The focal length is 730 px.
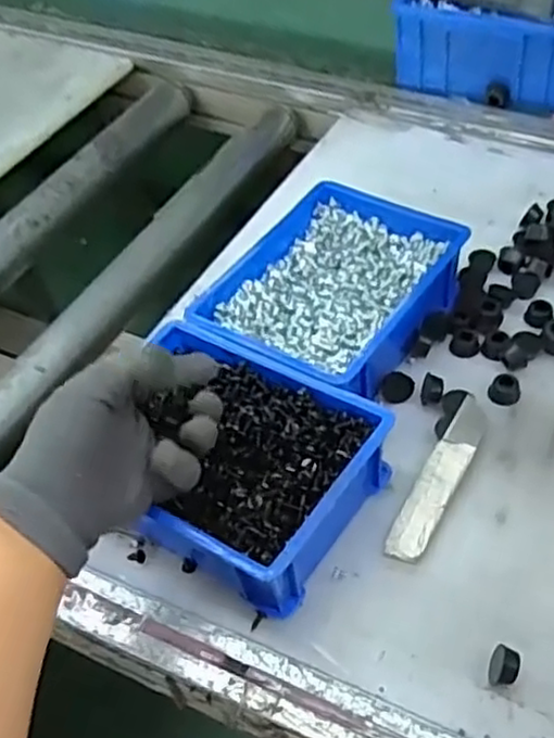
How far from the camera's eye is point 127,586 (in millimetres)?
487

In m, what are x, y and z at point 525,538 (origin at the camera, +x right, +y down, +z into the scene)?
(0.168, 0.114, 0.468)

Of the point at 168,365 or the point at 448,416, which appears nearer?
the point at 168,365

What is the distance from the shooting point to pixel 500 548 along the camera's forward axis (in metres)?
0.47

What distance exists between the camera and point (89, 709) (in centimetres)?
99.6

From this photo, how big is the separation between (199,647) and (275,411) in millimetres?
165

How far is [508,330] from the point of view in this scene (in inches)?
23.42

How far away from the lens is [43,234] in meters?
0.84

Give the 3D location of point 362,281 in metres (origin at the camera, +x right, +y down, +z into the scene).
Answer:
(0.071, -0.067, 0.609)

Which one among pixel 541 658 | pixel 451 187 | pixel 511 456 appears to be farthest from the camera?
pixel 451 187

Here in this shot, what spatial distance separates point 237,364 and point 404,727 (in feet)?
0.90

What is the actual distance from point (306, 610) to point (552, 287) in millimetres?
349

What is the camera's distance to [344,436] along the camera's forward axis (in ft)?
1.57

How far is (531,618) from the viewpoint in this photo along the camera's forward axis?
430 millimetres

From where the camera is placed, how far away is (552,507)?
1.578ft

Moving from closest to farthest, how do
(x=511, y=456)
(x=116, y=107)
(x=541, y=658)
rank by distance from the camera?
(x=541, y=658) < (x=511, y=456) < (x=116, y=107)

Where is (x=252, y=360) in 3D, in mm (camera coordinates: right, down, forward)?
(-15, -3, 532)

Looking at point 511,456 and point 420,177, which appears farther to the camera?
point 420,177

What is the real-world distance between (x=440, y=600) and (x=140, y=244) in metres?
0.48

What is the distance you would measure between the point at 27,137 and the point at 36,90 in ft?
0.26

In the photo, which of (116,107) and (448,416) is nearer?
(448,416)

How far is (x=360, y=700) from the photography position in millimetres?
405

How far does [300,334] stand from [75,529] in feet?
0.79
